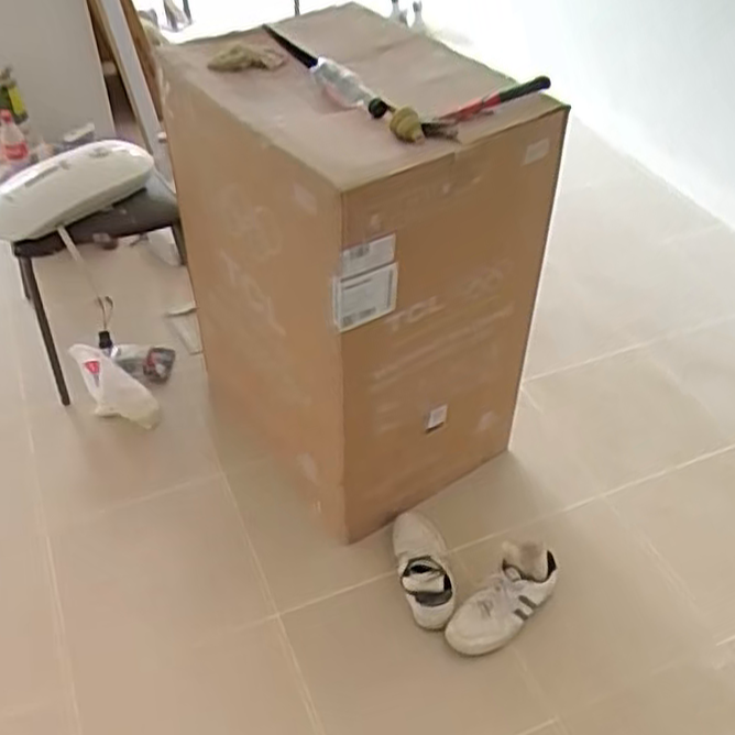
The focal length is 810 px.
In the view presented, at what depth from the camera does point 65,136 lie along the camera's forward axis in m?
2.43

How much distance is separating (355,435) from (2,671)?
0.88m

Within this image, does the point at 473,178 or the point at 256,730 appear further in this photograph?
the point at 256,730

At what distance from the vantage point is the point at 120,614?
1769 millimetres

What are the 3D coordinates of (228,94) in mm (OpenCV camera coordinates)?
(-259, -509, 1507)

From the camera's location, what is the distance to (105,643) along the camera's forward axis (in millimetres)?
1726

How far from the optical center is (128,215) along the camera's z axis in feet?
6.26

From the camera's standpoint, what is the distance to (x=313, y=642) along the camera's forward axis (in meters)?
1.68

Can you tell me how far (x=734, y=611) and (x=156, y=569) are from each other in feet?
4.24

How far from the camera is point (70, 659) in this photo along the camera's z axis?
5.539 ft

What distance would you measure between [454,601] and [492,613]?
0.08 m

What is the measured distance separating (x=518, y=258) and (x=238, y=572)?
92.2 centimetres

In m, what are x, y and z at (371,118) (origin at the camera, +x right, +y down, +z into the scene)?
(0.007, -0.446, 1.449)

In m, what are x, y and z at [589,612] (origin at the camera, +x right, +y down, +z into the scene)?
(0.481, 0.531, 1.754)

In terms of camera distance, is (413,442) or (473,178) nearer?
(473,178)

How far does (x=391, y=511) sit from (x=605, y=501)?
1.796 feet

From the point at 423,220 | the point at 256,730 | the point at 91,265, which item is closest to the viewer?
the point at 423,220

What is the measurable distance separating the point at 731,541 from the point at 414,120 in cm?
126.2

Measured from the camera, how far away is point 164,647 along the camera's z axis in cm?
170.4

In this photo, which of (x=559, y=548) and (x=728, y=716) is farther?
(x=559, y=548)

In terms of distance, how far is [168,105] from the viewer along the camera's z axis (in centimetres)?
167.3

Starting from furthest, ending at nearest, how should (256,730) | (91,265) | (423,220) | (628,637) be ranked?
(91,265), (628,637), (256,730), (423,220)

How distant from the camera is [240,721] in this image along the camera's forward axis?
157.7 centimetres
